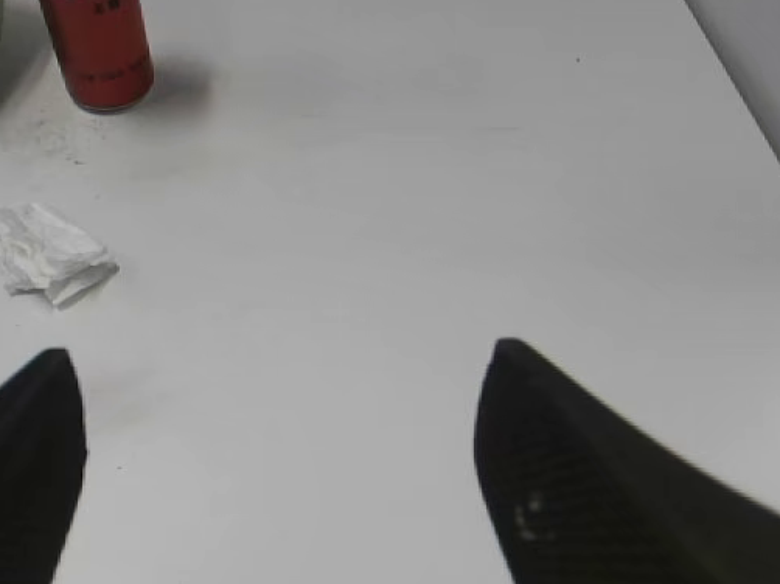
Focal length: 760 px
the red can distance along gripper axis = 32 cm.
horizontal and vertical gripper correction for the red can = Left: 10 cm, up: 3 cm.
